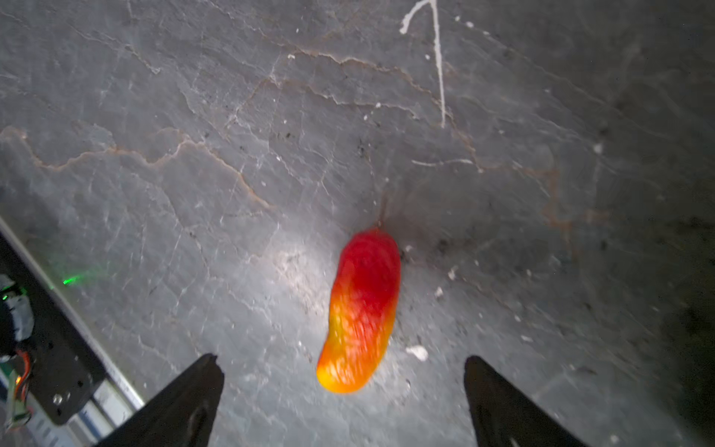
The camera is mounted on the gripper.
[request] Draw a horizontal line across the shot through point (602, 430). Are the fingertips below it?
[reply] No.
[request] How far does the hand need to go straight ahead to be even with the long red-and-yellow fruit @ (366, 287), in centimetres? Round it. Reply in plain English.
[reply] In the pointing direction, the distance still to close between the jaws and the long red-and-yellow fruit @ (366, 287) is 3 cm.
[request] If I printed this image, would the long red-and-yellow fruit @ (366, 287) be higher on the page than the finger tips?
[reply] Yes.
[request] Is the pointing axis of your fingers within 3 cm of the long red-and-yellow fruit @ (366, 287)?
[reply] yes
